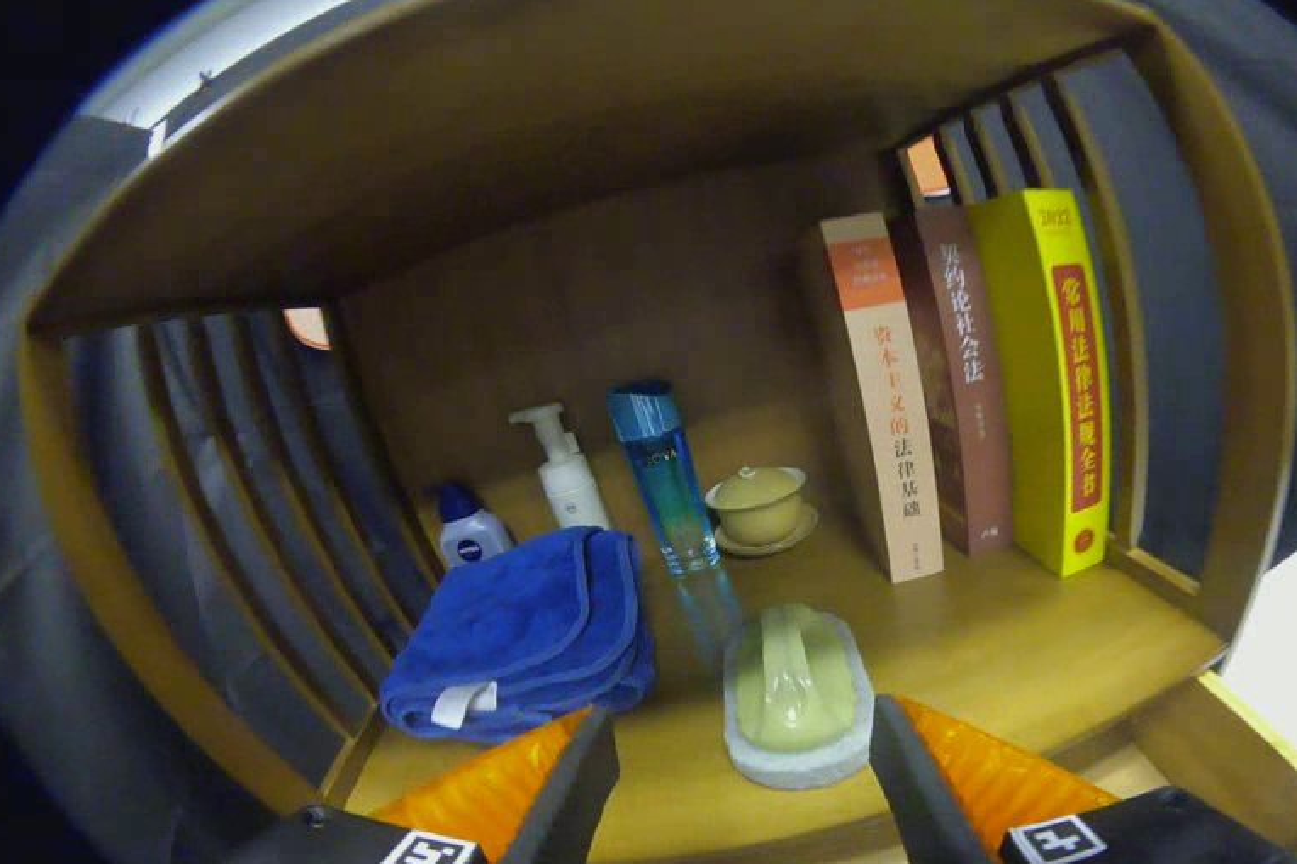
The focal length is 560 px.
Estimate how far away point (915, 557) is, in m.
0.380
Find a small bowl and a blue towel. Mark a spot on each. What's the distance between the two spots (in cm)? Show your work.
Small bowl: at (756, 496), depth ≈ 44.8 cm
Blue towel: at (530, 628), depth ≈ 31.9 cm
Offset in the image plane ≈ 17.2 cm
Depth offset = 44.8 − 31.9 = 12.9 cm
Distance = √(offset in the image plane² + depth offset²) = √(17.2² + 12.9²) = 21.5 cm
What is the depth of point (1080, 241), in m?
0.242
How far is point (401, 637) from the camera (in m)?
0.406
